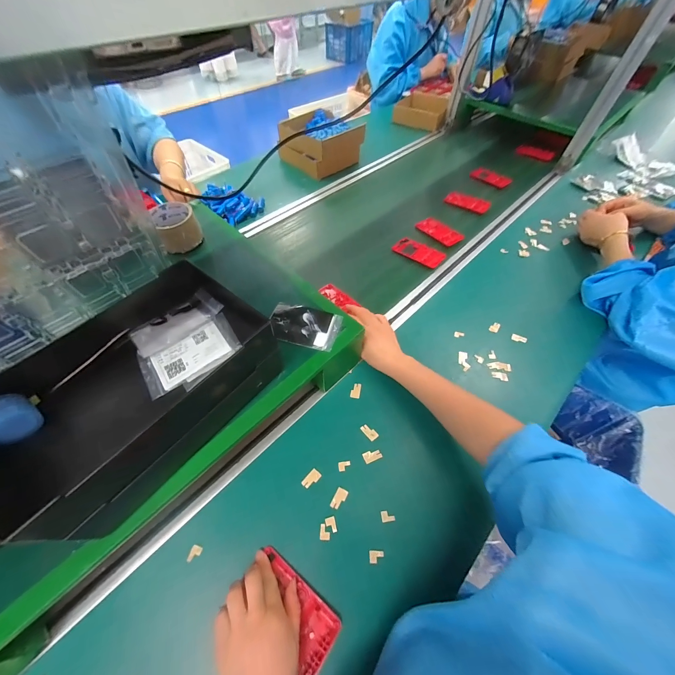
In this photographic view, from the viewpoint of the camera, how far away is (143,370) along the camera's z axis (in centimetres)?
32.0

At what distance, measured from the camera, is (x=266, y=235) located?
74.9cm

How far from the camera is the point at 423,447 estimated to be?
442 mm

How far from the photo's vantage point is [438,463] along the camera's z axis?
43.0cm

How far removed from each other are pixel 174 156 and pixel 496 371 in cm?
97.3

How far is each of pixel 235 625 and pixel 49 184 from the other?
1.402 feet

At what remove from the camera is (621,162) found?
943 mm

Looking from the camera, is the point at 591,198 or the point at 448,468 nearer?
the point at 448,468

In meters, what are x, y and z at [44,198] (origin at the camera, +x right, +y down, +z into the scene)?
(-0.214, -0.102, 0.207)

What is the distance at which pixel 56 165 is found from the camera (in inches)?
7.87

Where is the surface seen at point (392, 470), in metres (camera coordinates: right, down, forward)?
(0.085, 0.204, 0.437)

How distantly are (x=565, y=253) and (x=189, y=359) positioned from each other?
84.7cm

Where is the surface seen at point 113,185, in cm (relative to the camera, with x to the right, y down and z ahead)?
(-18.6, -12.6, 23.5)

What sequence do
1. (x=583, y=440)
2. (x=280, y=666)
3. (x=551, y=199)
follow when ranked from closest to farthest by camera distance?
(x=280, y=666) → (x=583, y=440) → (x=551, y=199)

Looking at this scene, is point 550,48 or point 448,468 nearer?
point 448,468

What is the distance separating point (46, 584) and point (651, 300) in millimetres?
924

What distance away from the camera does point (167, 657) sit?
319 mm

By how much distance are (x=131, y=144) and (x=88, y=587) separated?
37.84 inches

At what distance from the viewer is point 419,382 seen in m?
0.452

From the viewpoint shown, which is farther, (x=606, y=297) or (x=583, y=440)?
(x=583, y=440)

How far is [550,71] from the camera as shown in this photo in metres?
1.146

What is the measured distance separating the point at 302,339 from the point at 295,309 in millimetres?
61

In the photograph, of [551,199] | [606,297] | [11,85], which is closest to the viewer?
[11,85]
